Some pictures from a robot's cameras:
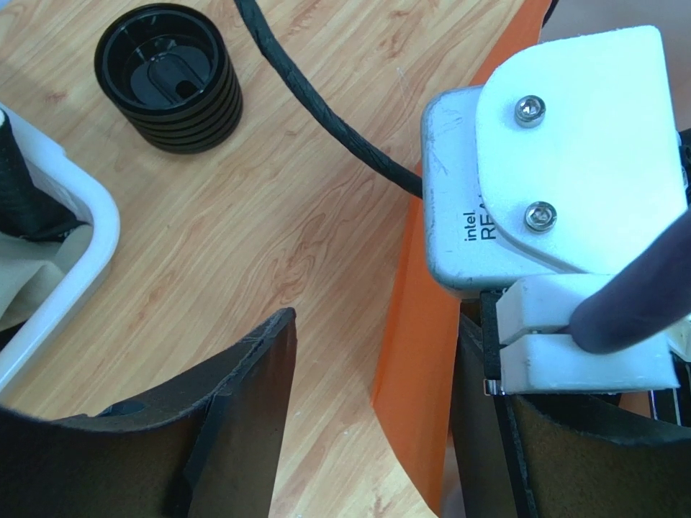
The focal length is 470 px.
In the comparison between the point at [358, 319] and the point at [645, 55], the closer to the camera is the point at [645, 55].
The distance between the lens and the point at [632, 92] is 3.3 in.
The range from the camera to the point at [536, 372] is 2.9 in.
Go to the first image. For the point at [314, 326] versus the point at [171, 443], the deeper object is the point at [314, 326].
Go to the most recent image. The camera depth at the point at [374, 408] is 13.6 in.
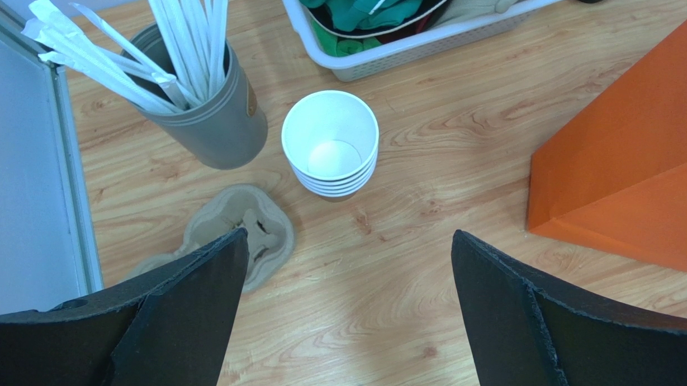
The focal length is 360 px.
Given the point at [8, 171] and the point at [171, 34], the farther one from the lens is the point at [8, 171].
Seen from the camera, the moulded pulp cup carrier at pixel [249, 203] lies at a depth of 16.6 in.
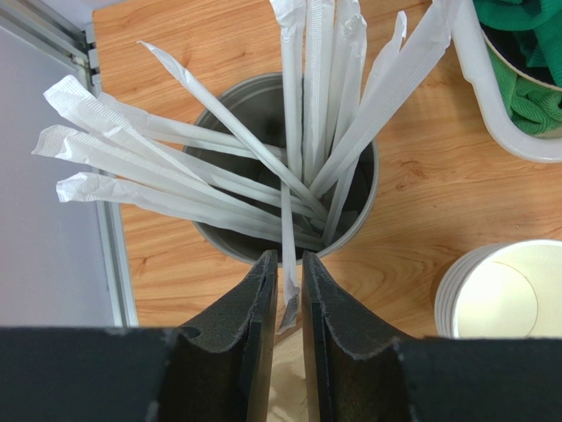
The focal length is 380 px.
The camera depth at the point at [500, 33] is 10.4 in.
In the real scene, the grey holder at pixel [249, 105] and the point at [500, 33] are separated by 7.4 in, point to point.
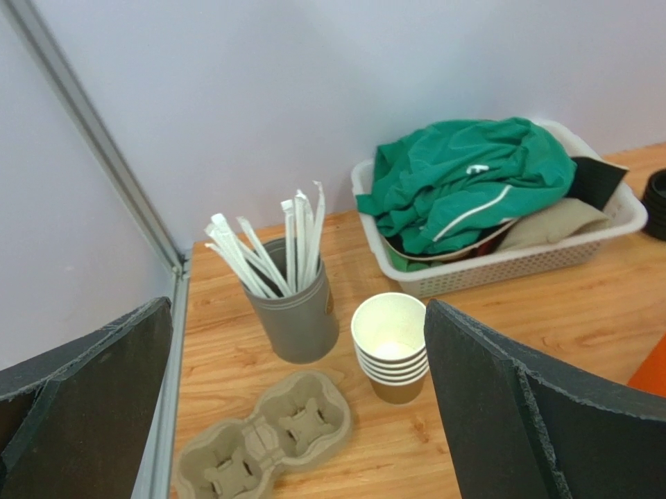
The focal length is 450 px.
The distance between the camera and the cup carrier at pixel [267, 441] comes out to 20.1 in.
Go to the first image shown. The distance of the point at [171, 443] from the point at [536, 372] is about 2.2 in.
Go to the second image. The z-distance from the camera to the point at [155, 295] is 3.2 in.
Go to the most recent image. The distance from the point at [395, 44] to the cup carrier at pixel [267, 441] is 21.6 in.
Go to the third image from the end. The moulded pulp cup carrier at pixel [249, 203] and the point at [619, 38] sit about 22.3 in from each other.
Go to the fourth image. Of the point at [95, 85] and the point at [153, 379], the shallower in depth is the point at [153, 379].
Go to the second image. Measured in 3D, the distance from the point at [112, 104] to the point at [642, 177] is 23.4 in.
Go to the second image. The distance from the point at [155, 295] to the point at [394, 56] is 16.7 in.
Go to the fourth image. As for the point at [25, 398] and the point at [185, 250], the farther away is the point at [185, 250].
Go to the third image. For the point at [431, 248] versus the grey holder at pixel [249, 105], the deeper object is the point at [431, 248].
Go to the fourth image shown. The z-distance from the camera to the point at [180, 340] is 28.0 in.
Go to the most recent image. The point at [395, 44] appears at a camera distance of 25.1 in.
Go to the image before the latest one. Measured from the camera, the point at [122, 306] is 16.6 in away.
